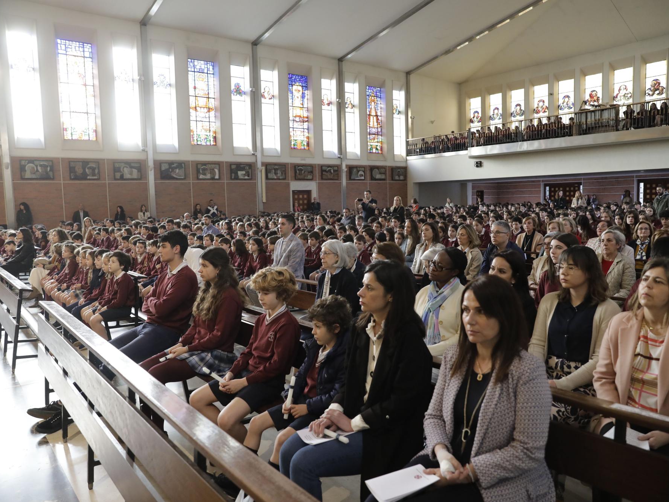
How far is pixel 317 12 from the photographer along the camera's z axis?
63.0ft

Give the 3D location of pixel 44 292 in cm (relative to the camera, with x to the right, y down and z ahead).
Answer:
(-440, 63, 761)

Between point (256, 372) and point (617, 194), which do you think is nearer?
point (256, 372)

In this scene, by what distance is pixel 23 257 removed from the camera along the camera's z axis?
9419 millimetres

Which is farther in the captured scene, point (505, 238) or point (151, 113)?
point (151, 113)

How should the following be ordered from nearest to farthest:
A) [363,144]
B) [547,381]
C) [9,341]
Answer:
[547,381]
[9,341]
[363,144]

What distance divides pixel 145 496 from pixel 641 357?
2334mm

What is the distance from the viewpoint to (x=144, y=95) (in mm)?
19102

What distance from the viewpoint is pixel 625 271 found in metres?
4.38

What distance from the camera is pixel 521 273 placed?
311 centimetres

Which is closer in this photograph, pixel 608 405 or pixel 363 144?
pixel 608 405

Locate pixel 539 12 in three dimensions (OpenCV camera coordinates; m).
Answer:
(9.11, -10.57, 21.87)

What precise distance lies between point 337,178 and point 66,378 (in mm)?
21457

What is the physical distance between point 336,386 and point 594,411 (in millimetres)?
1257

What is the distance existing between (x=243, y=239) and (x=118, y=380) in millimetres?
4755

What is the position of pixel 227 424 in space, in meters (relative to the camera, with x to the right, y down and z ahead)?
(-0.62, 1.01, 2.89)

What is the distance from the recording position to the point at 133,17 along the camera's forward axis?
60.5 ft

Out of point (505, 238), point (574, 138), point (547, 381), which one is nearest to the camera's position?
point (547, 381)

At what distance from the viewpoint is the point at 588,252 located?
2704 millimetres

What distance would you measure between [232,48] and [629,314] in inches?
835

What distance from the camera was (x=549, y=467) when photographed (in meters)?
2.07

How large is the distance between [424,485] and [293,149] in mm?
22069

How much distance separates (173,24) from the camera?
753 inches
